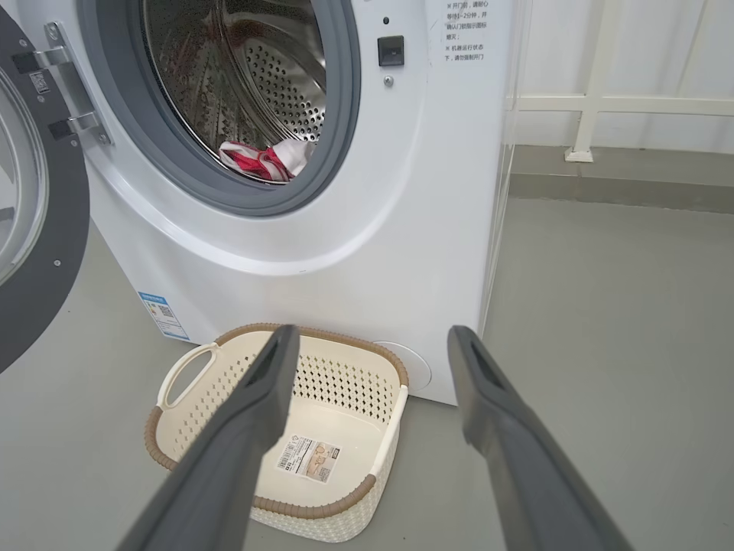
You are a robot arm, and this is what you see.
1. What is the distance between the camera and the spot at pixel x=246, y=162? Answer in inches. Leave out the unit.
21
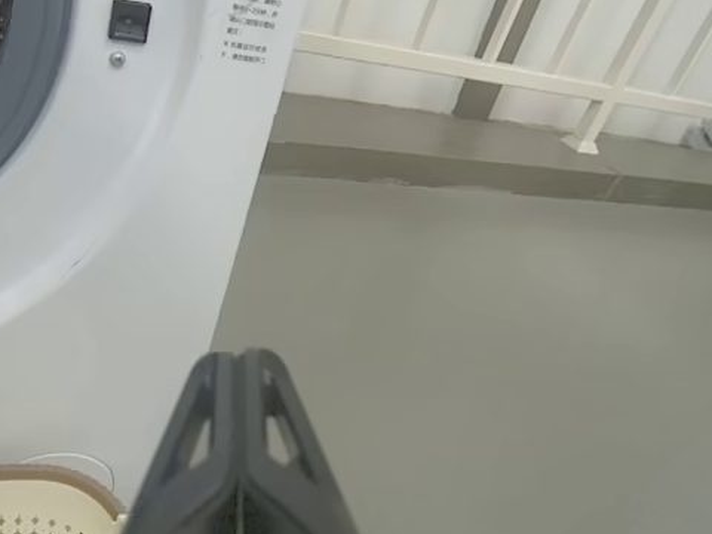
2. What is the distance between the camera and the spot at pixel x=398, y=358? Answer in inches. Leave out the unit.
41
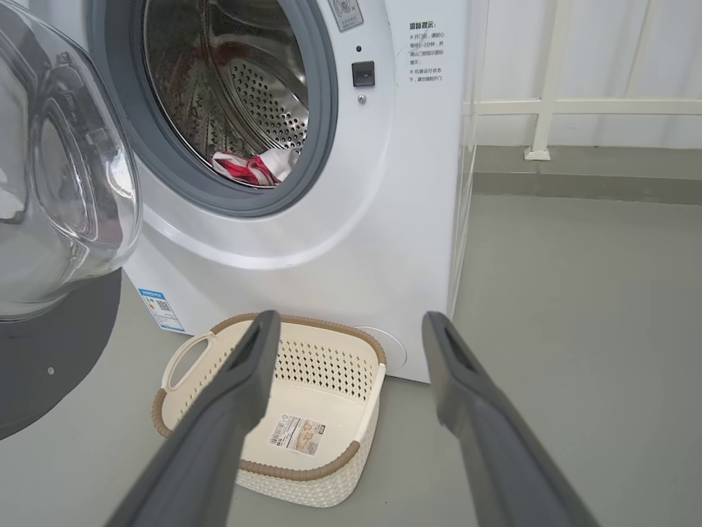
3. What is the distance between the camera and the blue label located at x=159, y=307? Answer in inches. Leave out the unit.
28
